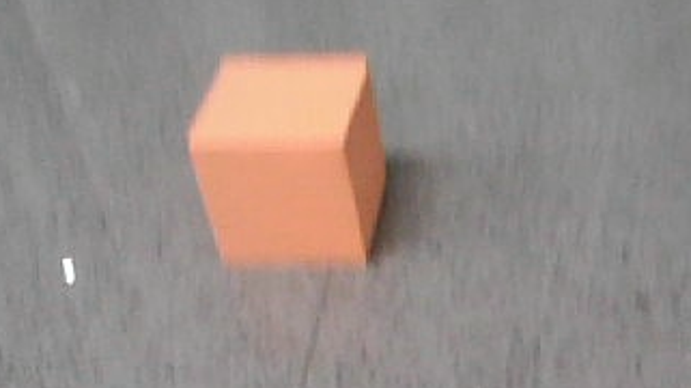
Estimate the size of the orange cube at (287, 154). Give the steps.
Physical size ≈ 8.6 cm
Edge pixels: (287, 54), (287, 264)
Size in pixels = 264 − 54 = 210 px
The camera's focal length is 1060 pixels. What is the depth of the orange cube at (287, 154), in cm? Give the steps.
Distance = focal length × physical size ÷ size in pixels = 1060 × 8.6 ÷ 210 = 43.4 cm
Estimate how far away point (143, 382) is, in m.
0.390
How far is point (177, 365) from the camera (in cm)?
39.5
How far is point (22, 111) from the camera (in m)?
0.531
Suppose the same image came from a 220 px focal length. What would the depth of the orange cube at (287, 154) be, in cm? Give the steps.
Distance = focal length × physical size ÷ size in pixels = 220 × 8.6 ÷ 210 = 9.0 cm
